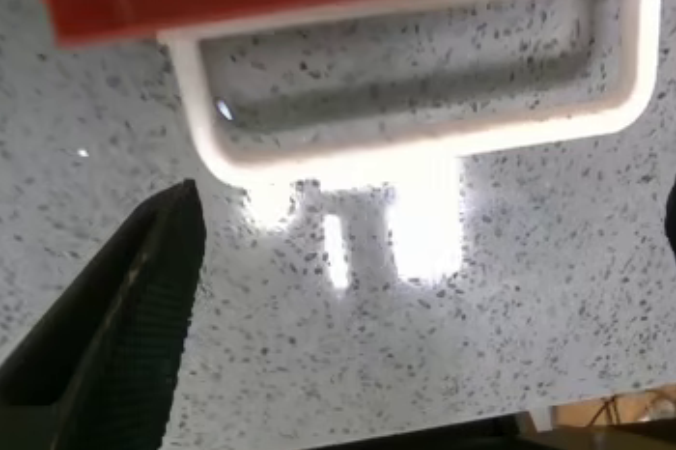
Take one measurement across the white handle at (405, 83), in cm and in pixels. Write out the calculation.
True span: about 14.8 cm
Edges: (188, 117), (658, 45)
Span in pixels = sqrt((658 - 188)^2 + (117 - 45)^2) = 475 px
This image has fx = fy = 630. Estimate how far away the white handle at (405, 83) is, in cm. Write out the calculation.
Distance = focal length * true span / span in pixels = 630 * 14.8 / 475 = 19.6 cm
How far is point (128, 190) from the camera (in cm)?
22.9
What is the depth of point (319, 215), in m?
0.24
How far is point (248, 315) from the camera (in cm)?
25.4
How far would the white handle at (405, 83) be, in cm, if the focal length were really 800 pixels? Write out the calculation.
Distance = focal length * true span / span in pixels = 800 * 14.8 / 475 = 24.9 cm
